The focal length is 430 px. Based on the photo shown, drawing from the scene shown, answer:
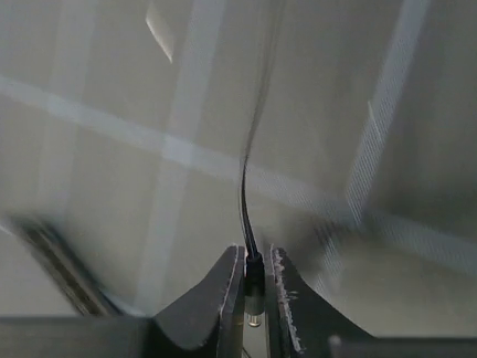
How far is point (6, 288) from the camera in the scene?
0.351m

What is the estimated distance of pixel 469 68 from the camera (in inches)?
6.47

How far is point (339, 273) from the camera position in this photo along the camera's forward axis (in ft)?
0.642

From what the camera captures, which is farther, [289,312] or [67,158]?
[67,158]

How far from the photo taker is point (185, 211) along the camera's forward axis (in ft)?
0.805

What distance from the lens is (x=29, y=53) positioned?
31.9 cm

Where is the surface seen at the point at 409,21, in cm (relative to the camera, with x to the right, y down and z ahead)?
(7.0, -6.4, 17.7)

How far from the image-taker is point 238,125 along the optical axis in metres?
0.224

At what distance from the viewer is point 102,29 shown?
0.277 m

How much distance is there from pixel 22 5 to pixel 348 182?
0.270 m

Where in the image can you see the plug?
(254, 287)

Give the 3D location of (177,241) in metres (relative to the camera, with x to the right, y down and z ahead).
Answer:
(-0.035, 0.036, 0.250)

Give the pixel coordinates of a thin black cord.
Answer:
(245, 214)

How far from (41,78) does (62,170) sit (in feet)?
0.221

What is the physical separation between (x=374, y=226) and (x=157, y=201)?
12.9 cm

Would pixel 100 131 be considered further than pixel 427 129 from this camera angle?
Yes

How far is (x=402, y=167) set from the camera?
0.588 ft

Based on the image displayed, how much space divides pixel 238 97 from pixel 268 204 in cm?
5.6
